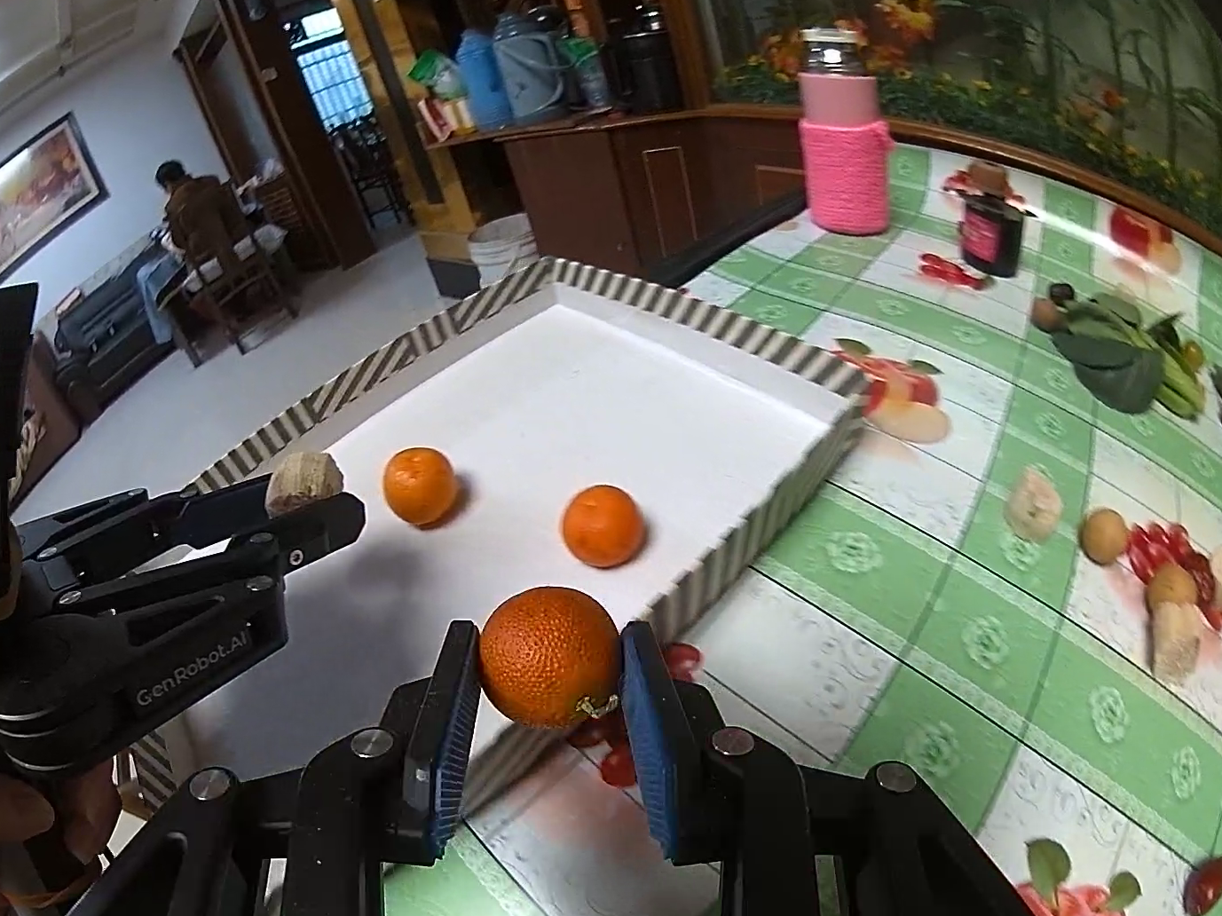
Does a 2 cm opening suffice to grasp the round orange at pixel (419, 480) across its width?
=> no
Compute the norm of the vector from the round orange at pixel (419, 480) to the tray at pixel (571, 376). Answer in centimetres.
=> 11.5 cm
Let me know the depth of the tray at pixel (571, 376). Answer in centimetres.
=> 30.0 cm
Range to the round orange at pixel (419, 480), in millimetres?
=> 230 mm
